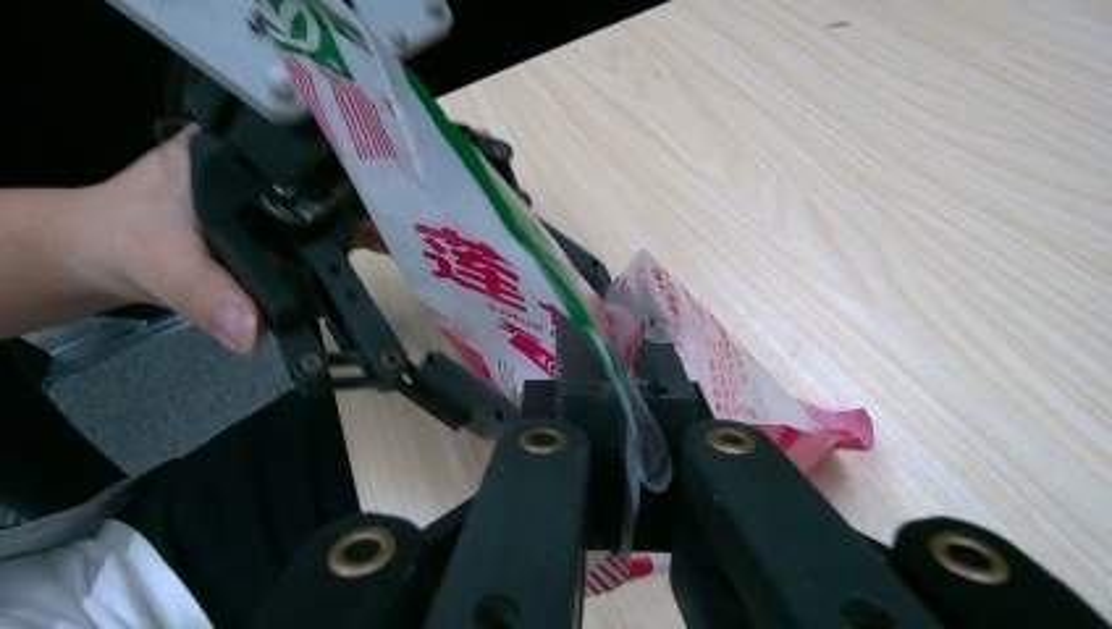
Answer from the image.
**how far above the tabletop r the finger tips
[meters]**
0.126

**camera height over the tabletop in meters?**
0.220

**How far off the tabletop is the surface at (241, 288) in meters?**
0.105

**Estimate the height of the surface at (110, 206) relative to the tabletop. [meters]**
0.117

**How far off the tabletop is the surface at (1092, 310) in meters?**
0.000

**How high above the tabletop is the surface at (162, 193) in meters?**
0.121

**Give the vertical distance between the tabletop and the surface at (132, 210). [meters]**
0.118

